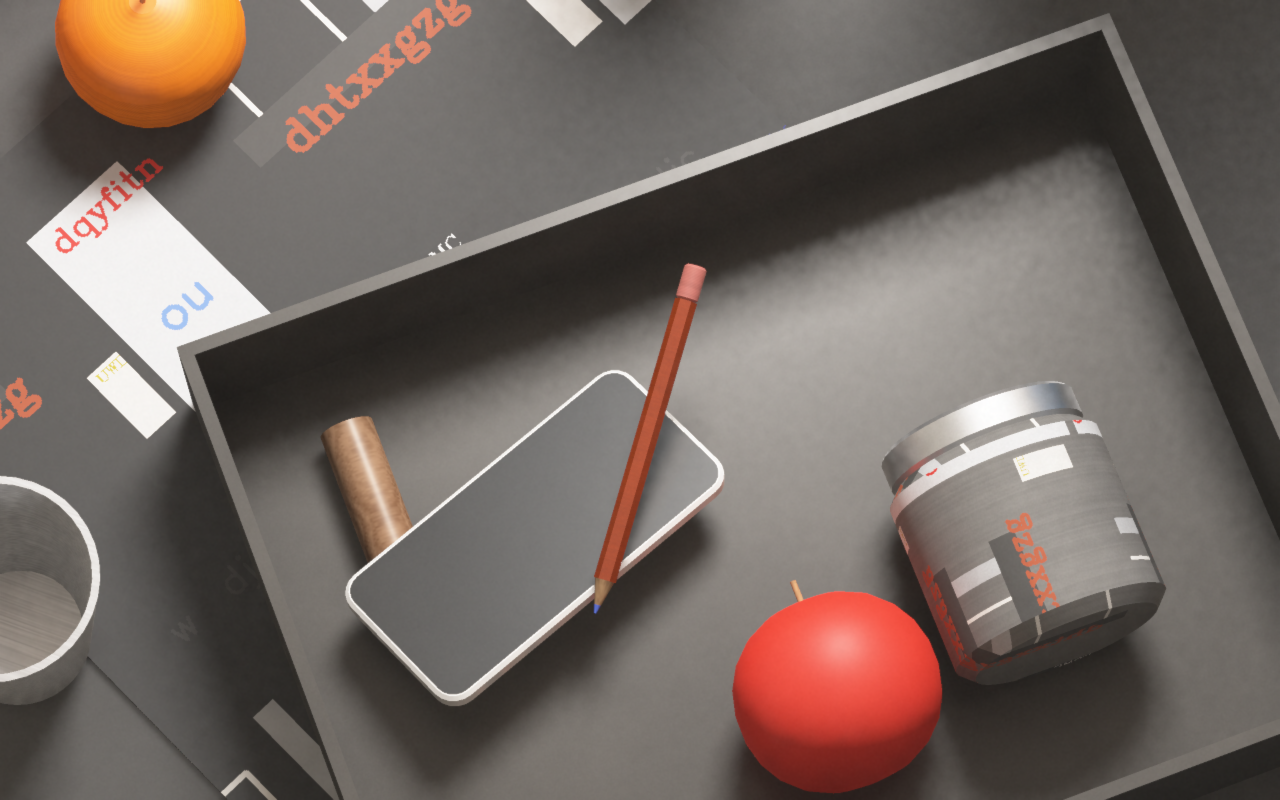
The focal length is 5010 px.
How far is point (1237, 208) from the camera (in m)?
2.085
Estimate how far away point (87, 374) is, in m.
2.060
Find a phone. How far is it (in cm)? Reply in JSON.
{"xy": [527, 541], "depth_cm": 200.4}
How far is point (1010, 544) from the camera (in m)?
1.947
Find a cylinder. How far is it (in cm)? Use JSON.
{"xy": [366, 484], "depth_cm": 202.1}
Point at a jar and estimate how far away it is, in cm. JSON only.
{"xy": [1020, 533], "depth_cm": 194.7}
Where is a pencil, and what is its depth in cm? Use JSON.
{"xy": [648, 431], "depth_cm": 198.9}
